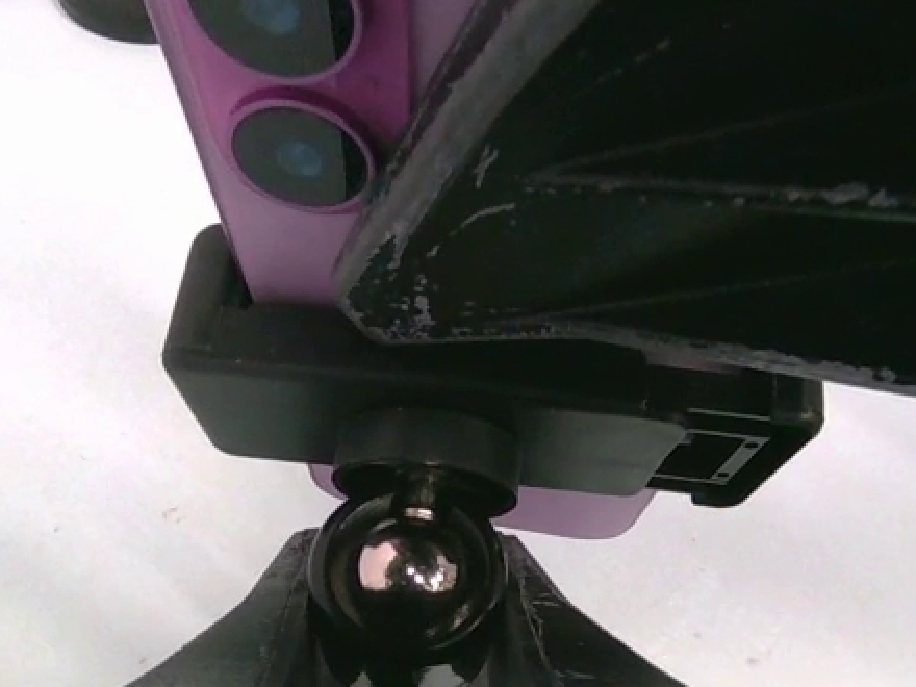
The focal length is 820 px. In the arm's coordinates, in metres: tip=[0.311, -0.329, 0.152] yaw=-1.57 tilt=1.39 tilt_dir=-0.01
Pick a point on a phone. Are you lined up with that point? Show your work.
Phone: pixel (304, 44)
Going straight down, the gripper lands at: (415, 542)
Gap right in the image ≈ -0.013 m
Gap up in the image ≈ 0.016 m
Image right, in the arm's axes = (cos(yaw), sin(yaw)) = (cos(-1.57), sin(-1.57)) = (0.001, -1.000)
Image up, in the arm's axes = (-sin(yaw), cos(yaw)) = (1.000, 0.001)
Move = gap right · image right + gap up · image up = -0.013 · (0.001, -1.000) + 0.016 · (1.000, 0.001) = (0.016, 0.013) m
Target = tip + move = (0.311, -0.329) + (0.016, 0.013) = (0.327, -0.316) m
Length of the move = √(0.016² + 0.013²) = 0.021 m
Lined up (within 0.02 m)? 0.021 ≥ 0.02, so no
